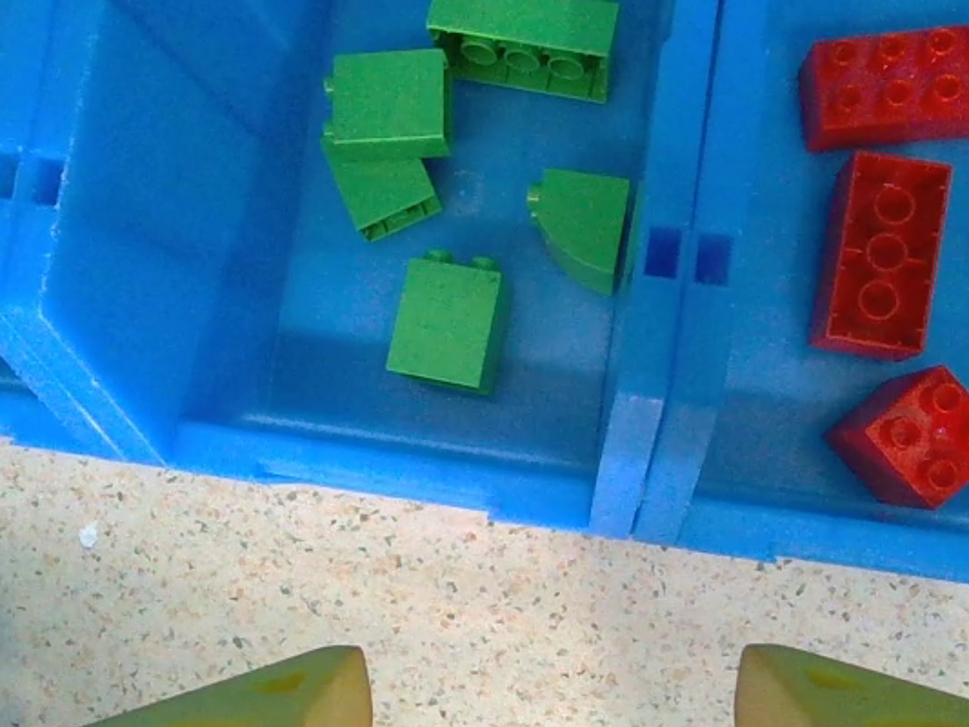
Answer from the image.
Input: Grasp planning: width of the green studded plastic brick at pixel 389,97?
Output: Approx. 4.0 cm
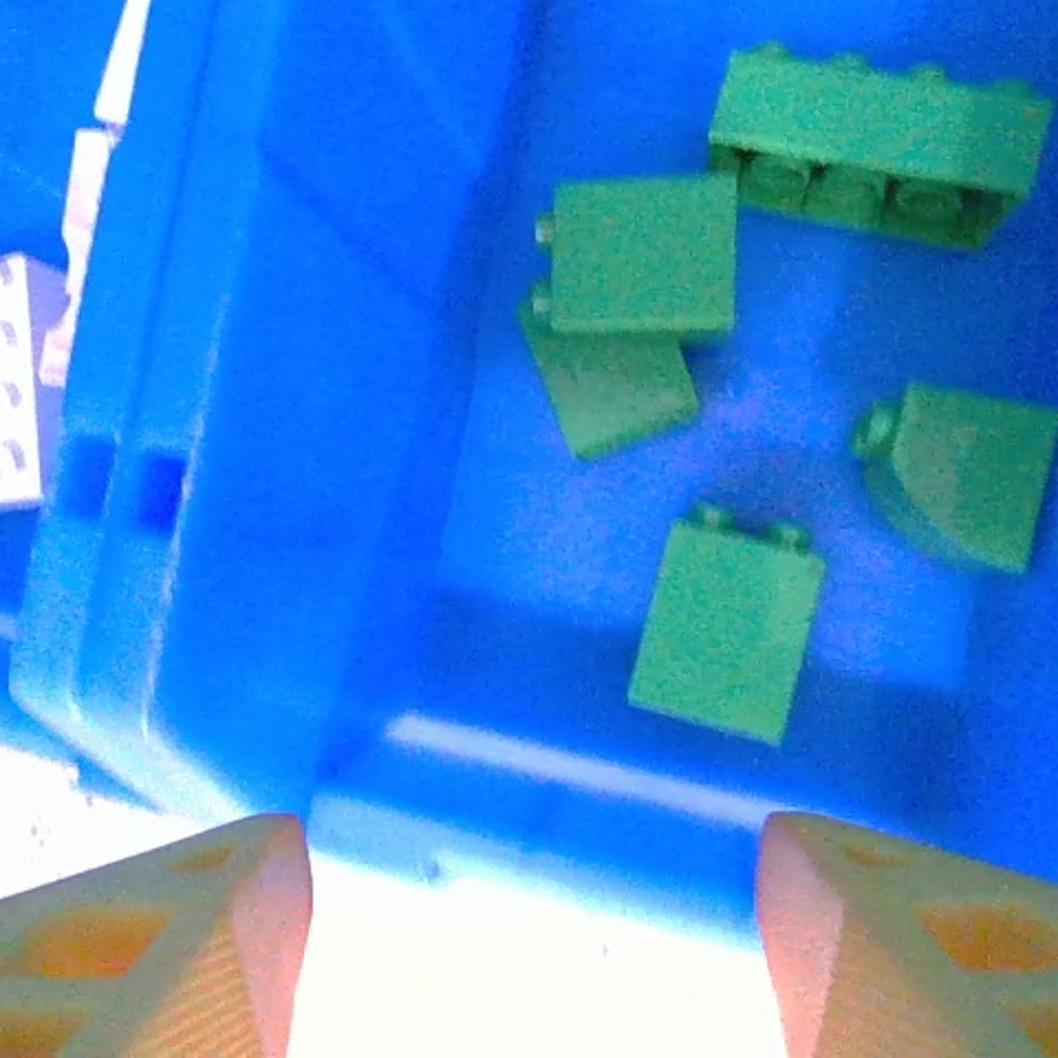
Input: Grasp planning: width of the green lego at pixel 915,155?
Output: Approx. 3.3 cm
